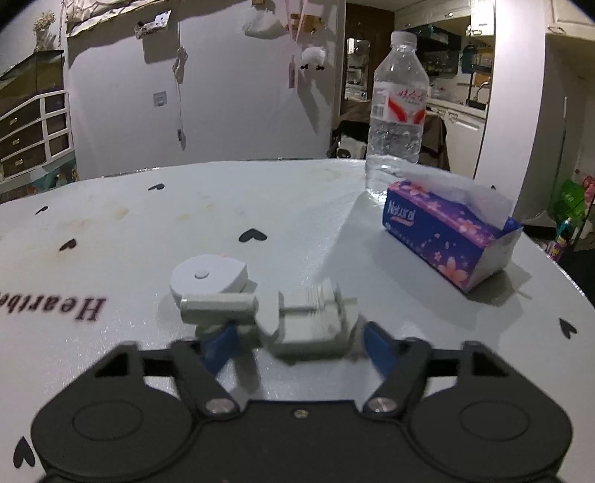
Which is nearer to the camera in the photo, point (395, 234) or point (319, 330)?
point (319, 330)

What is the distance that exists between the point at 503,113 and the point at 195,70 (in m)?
1.626

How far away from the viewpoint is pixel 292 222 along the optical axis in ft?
0.974

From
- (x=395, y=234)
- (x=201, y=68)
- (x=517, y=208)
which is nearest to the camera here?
(x=395, y=234)

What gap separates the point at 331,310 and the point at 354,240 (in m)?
0.140

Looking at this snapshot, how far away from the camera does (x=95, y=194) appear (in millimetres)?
375

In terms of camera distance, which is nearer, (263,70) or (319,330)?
(319,330)

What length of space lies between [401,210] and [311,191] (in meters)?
0.150

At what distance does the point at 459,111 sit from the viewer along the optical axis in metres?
1.557

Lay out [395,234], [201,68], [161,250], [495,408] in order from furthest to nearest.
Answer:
[201,68]
[395,234]
[161,250]
[495,408]

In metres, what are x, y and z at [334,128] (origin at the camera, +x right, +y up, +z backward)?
(0.118, 0.503, -0.994)

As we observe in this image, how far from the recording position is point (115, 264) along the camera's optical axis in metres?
0.225

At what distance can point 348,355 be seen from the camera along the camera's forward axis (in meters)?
0.159

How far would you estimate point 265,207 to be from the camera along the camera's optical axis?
0.324 meters

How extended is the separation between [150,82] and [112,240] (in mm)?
930

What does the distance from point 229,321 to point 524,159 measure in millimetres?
1638

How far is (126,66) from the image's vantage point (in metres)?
0.723

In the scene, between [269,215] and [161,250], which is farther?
[269,215]

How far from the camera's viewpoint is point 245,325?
0.496ft

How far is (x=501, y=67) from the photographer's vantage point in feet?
3.395

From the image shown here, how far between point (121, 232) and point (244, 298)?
233 mm

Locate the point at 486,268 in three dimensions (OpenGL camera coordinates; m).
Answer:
(0.154, -0.009, -0.198)

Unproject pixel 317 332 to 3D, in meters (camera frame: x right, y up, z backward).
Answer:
(0.007, -0.038, -0.138)
